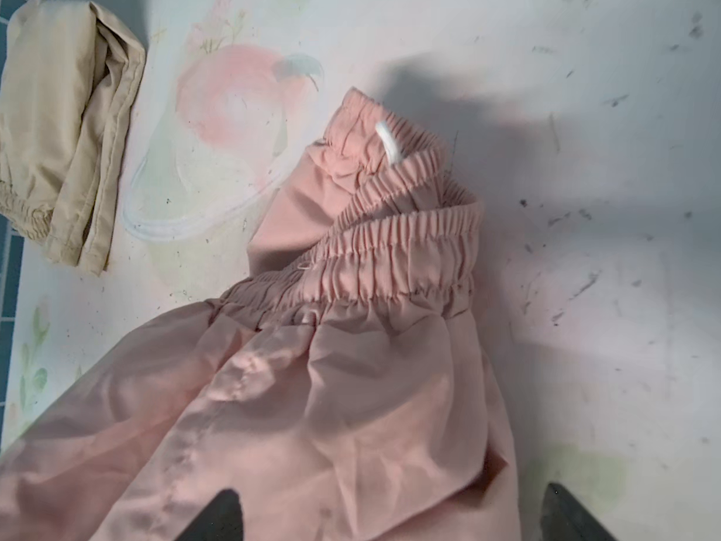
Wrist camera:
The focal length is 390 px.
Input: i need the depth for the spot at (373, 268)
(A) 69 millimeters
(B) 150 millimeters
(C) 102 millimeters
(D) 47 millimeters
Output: B
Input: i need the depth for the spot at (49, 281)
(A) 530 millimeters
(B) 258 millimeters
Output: A
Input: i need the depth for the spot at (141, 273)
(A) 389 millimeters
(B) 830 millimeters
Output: A
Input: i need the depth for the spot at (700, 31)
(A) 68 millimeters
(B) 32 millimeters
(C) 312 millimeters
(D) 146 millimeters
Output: D
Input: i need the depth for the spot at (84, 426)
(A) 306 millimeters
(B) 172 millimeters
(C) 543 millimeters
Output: B
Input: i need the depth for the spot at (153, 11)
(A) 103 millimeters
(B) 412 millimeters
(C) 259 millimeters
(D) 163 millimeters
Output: B
